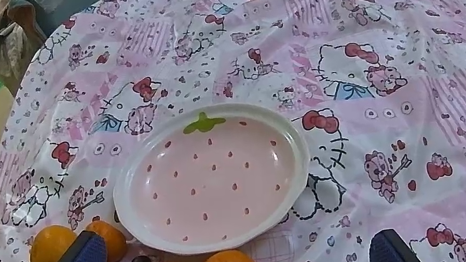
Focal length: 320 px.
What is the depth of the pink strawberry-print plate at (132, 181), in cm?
31.8
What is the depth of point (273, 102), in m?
0.39
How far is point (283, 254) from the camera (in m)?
0.25
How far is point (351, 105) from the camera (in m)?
0.35
